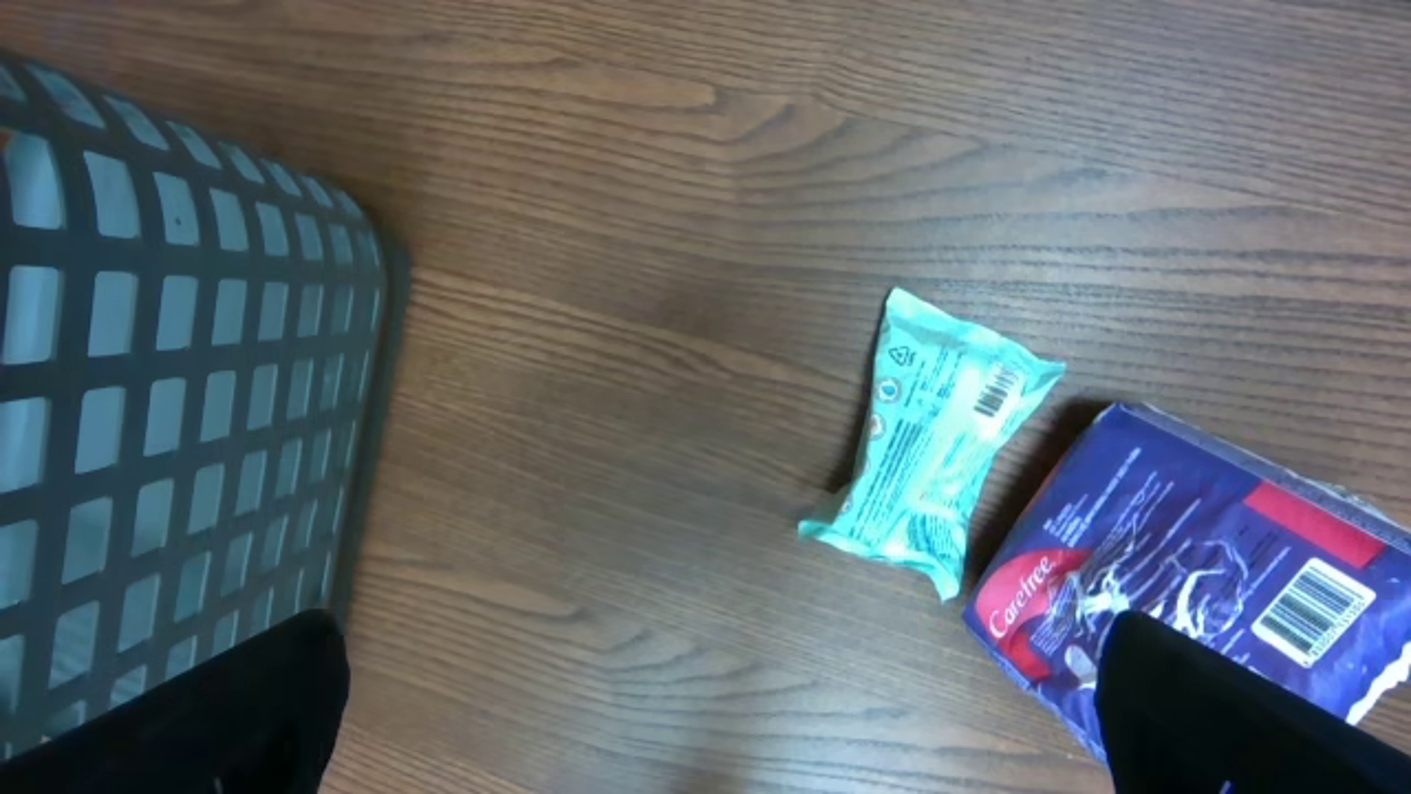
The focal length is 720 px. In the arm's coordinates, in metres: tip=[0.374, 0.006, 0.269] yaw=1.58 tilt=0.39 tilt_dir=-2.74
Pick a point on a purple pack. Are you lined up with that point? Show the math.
Purple pack: at (1178, 530)
Going straight down, the gripper lands at: (791, 414)
Gap right in the image: about 0.145 m
Gap up in the image: about -0.028 m
Image right, in the arm's axes = (cos(yaw), sin(yaw)) = (cos(1.58), sin(1.58)) = (-0.009, 1.000)
Image up, in the arm's axes = (-sin(yaw), cos(yaw)) = (-1.000, -0.009)
Move = gap right * image right + gap up * image up = 0.145 * (-0.009, 1.000) + (-0.028) * (-1.000, -0.009) = (0.027, 0.145) m
Target = tip + move = (0.374, 0.006) + (0.027, 0.145) = (0.401, 0.151) m
Distance to move = sqrt(0.027^2 + 0.145^2) = 0.147 m
Lined up (within 0.02 m)? 0.147 >= 0.02, so no
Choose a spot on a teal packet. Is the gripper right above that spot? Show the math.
Teal packet: at (962, 384)
Going straight down, the gripper lands at: (791, 414)
Gap right in the image: about 0.078 m
Gap up in the image: about 0.018 m
Image right, in the arm's axes = (cos(yaw), sin(yaw)) = (cos(1.58), sin(1.58)) = (-0.009, 1.000)
Image up, in the arm's axes = (-sin(yaw), cos(yaw)) = (-1.000, -0.009)
Move = gap right * image right + gap up * image up = 0.078 * (-0.009, 1.000) + 0.018 * (-1.000, -0.009) = (-0.019, 0.078) m
Target = tip + move = (0.374, 0.006) + (-0.019, 0.078) = (0.355, 0.084) m
Distance to move = sqrt((-0.019)^2 + 0.078^2) = 0.080 m
Lined up (within 0.02 m)? 0.080 >= 0.02, so no
